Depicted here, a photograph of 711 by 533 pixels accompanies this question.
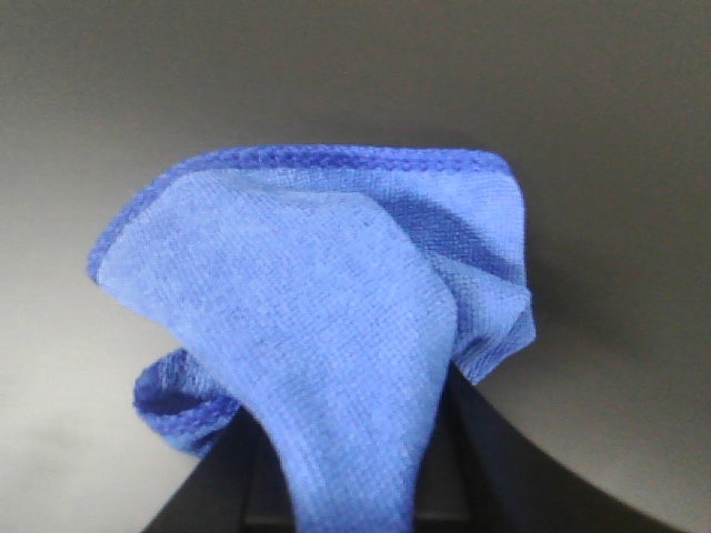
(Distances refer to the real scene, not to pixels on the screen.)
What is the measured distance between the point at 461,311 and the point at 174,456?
0.102 m

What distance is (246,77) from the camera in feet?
0.513

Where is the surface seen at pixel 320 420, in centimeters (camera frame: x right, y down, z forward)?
(-0.5, 2.7, 8.7)

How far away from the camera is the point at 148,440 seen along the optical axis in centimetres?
16.5

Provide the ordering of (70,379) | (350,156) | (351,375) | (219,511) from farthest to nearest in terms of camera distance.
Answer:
(70,379), (350,156), (351,375), (219,511)

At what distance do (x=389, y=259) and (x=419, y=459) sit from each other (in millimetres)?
35

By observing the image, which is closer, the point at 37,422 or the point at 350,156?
the point at 350,156

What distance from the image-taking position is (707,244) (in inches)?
5.96

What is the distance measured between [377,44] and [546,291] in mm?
84

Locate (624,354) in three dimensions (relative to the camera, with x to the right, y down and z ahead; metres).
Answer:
(0.074, 0.029, 0.152)

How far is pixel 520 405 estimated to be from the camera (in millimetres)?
153

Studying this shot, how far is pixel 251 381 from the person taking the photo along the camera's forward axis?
0.091 metres

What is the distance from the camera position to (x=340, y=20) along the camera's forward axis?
15.8cm

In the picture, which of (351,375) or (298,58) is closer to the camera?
(351,375)

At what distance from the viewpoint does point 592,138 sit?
0.505ft

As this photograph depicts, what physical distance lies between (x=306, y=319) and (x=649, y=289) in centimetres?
10.7

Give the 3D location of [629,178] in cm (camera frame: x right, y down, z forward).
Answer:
(7.6, -1.9, 15.3)

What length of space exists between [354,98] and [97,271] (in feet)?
0.266

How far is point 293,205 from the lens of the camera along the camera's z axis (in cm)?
10.9

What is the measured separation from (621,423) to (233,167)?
124 mm

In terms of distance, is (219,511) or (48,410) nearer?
(219,511)

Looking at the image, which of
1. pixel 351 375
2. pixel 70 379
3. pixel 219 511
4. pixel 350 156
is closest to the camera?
pixel 219 511

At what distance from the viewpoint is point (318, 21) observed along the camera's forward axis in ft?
0.518
